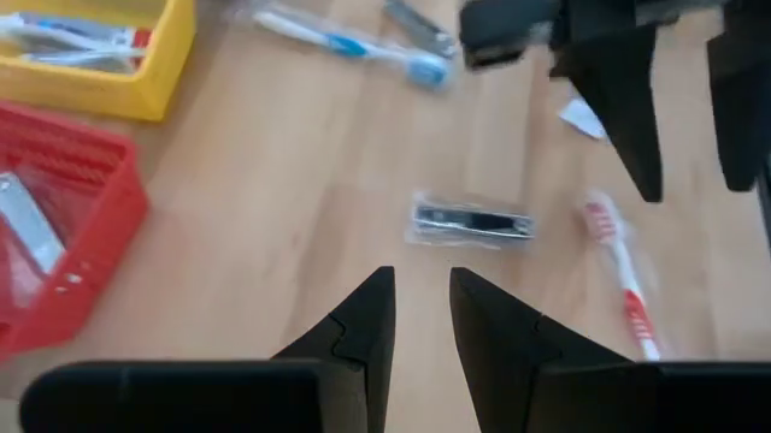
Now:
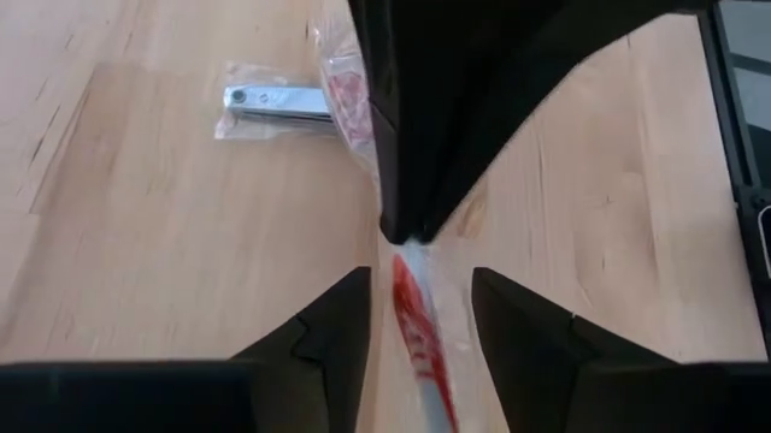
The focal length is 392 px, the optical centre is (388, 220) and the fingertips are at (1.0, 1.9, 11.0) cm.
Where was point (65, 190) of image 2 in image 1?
[312, 272]
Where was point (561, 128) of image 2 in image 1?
[647, 248]
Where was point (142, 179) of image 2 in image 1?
[359, 268]
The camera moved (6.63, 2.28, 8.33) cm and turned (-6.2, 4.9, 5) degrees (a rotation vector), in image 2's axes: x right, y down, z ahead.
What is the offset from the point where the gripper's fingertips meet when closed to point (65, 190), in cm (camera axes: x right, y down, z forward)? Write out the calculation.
Same point in image 1: (312, 272)
Lens distortion: small
Corrected for the turn = (312, 272) rotated by (6.2, -4.9, -5) degrees = (281, 238)
Shift in x = 281 - 65 = 216 px
Pixels from centre = 281 - 388 = -107 px
Depth = (focal length * move right - pixels from centre * move ahead) / shift = (392 * 6.63 - (-107) * 8.33) / 216 = (2598.96 - (-891.31)) / 216 = 3490.27 / 216 = 16.2 cm
Right of the camera: about -13.6 cm
Down from the camera: about -1.2 cm
Offset = (right, down, depth) - fingertips = (-13.6, -1.2, 16.2) - (1.0, 1.9, 11.0) = (-14.6, -3.1, 5.2) cm
Between the fingers? no
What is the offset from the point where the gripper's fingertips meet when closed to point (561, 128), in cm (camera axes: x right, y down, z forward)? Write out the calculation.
Same point in image 1: (647, 248)
Lens distortion: small
Corrected for the turn = (647, 248) rotated by (6.2, -4.9, -5) degrees = (601, 185)
Shift in y = 185 - 128 = 57 px
Pixels from centre = 185 - 220 = -35 px
Depth = (focal length * move down - pixels from centre * move ahead) / shift = (392 * 2.28 - (-35) * 8.33) / 57 = (893.76 - (-291.55)) / 57 = 1185.31 / 57 = 20.8 cm
Right of the camera = (x - centre x) * depth / focal length = (561 - 388) * 20.8 / 392 = 9.2 cm
Down from the camera = (y - centre y) * depth / focal length = (128 - 220) * 20.8 / 392 = -4.9 cm
Offset = (right, down, depth) - fingertips = (9.2, -4.9, 20.8) - (1.0, 1.9, 11.0) = (8.2, -6.8, 9.8) cm
Between the fingers? no
